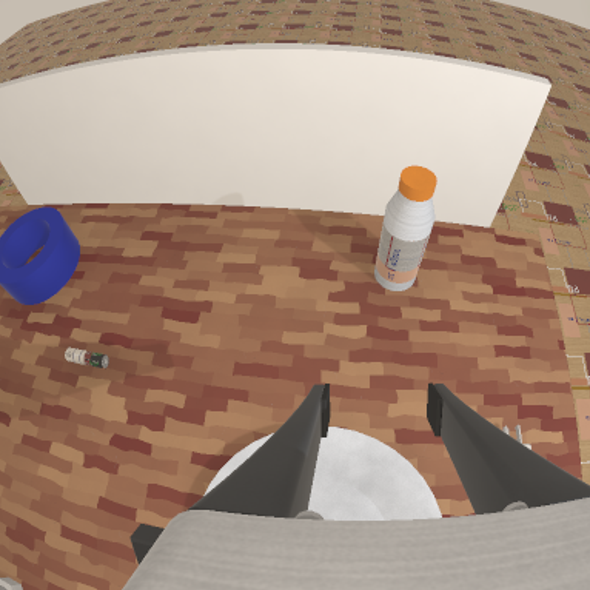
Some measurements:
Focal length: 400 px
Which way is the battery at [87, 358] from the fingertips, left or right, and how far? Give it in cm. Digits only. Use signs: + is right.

-27.5

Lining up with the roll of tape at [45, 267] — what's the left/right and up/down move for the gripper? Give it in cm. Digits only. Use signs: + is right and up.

(-35.4, 5.9)

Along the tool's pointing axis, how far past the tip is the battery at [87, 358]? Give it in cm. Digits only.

16.9

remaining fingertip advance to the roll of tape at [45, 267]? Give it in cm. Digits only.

19.6

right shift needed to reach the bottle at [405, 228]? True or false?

true

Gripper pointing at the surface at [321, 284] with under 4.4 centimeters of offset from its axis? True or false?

false

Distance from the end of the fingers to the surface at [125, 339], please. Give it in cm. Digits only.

31.6

